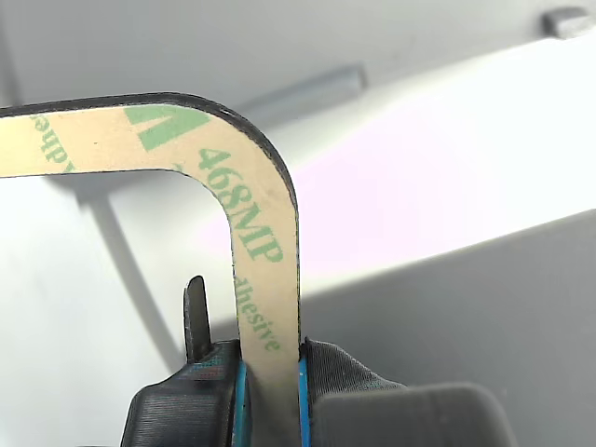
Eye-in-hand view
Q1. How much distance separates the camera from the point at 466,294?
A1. 10.9 in.

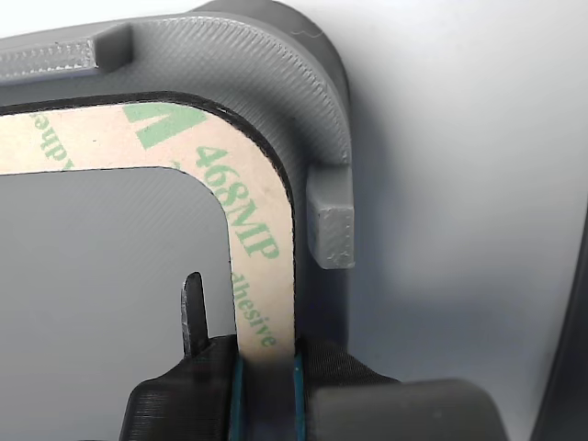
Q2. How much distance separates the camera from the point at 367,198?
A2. 7.4 in.

